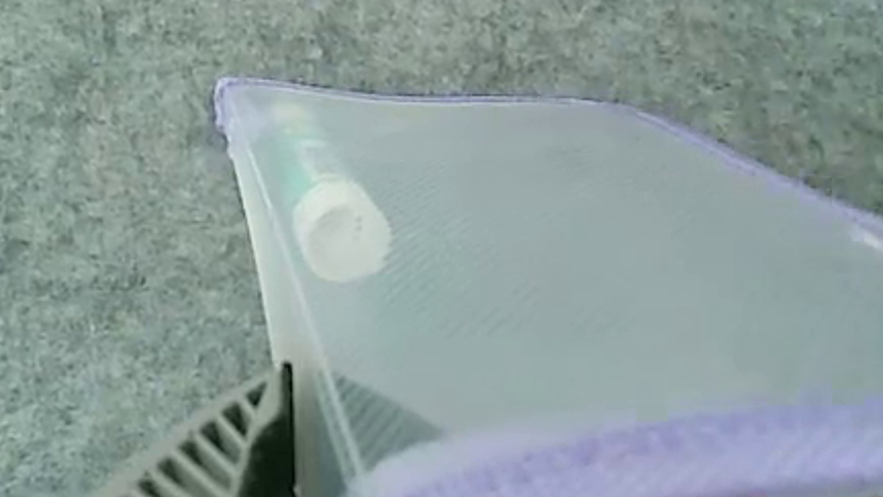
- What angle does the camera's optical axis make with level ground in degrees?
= 72
